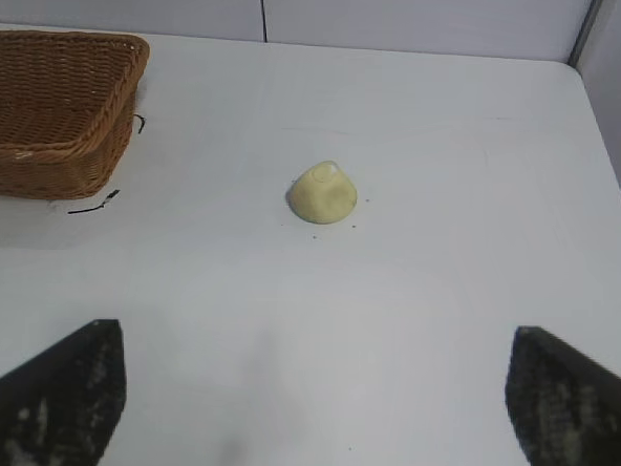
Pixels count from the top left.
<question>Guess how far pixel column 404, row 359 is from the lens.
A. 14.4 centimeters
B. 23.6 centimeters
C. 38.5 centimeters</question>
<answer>C.</answer>
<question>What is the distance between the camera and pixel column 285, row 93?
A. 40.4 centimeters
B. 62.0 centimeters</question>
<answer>B.</answer>
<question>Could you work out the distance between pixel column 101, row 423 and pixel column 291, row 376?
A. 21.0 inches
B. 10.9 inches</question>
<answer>B.</answer>
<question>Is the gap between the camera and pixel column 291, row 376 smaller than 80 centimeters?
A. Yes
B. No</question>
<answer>A.</answer>
